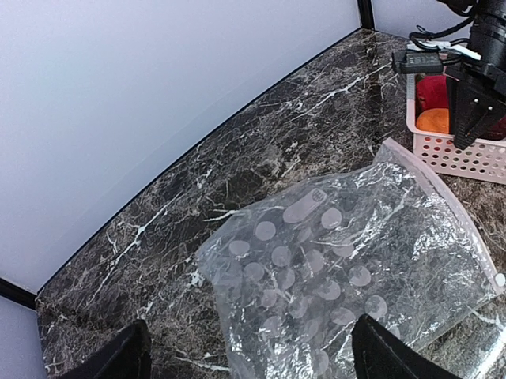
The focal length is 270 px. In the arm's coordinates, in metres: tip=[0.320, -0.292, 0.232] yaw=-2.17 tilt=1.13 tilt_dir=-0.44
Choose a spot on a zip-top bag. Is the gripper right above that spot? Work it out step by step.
Zip-top bag: pixel (332, 260)
Going straight down, the gripper lands at: (317, 357)
Offset right in the picture ≈ 0.031 m
Offset up in the picture ≈ 0.113 m
Picture right, in the arm's axes = (cos(yaw), sin(yaw)) = (cos(-2.17), sin(-2.17)) = (-0.564, -0.826)
Picture up, in the arm's axes = (-sin(yaw), cos(yaw)) = (0.826, -0.564)
Move = offset right × picture right + offset up × picture up = 0.031 × (-0.564, -0.826) + 0.113 × (0.826, -0.564) = (0.076, -0.089) m
Target = tip + move = (0.320, -0.292) + (0.076, -0.089) = (0.396, -0.381) m
Length of the move = √(0.076² + (-0.089)²) = 0.117 m
Lined up (within 0.02 m)? 0.117 ≥ 0.02, so no
